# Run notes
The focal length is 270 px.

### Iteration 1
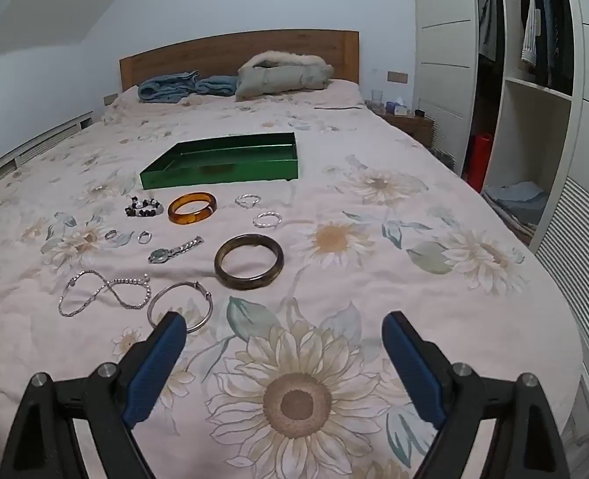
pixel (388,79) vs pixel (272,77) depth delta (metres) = 0.40
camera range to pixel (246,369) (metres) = 0.19

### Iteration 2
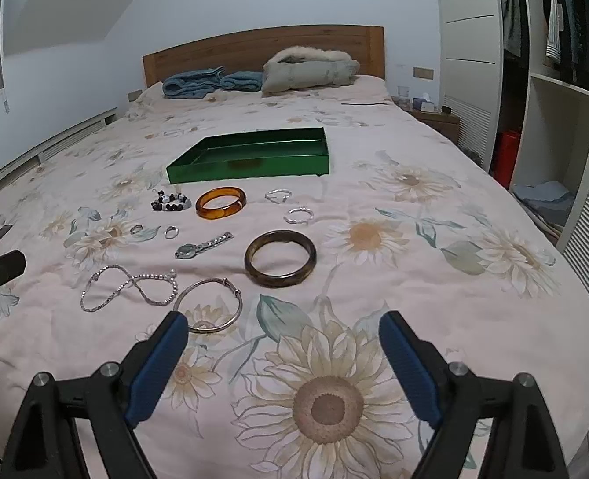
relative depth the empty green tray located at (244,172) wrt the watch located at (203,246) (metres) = 0.14
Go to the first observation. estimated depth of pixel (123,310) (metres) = 0.25
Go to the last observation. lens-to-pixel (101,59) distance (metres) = 1.51
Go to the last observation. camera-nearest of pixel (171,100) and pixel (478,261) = pixel (478,261)
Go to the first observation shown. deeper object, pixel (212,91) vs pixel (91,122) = pixel (212,91)
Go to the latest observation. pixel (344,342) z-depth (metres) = 0.20
